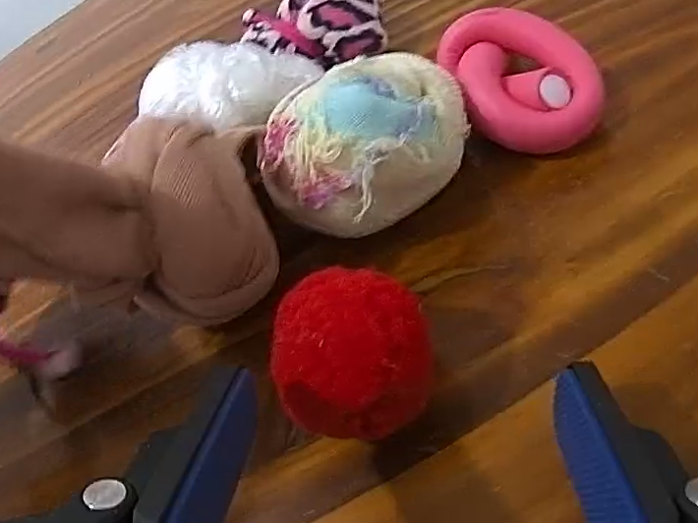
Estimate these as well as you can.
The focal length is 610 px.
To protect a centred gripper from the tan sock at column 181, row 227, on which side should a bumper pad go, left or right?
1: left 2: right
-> 1: left
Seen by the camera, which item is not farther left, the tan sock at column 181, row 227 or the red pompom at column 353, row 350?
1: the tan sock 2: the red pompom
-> 2: the red pompom
